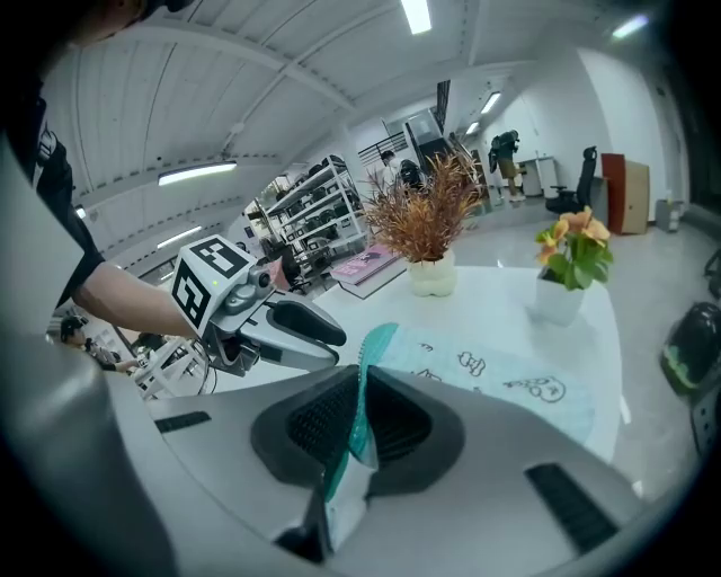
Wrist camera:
The camera depth at the spot at pixel column 233, row 184 is 2.87 meters.
The z-distance from the camera to the spot at pixel column 496, row 236 is 2.10 meters.
The camera is separated from the spot at pixel column 348, row 196 by 2.62 meters.
From the camera's viewpoint, the farther of the spot at pixel column 345, row 165 and the spot at pixel column 436, row 185 is the spot at pixel column 345, row 165.
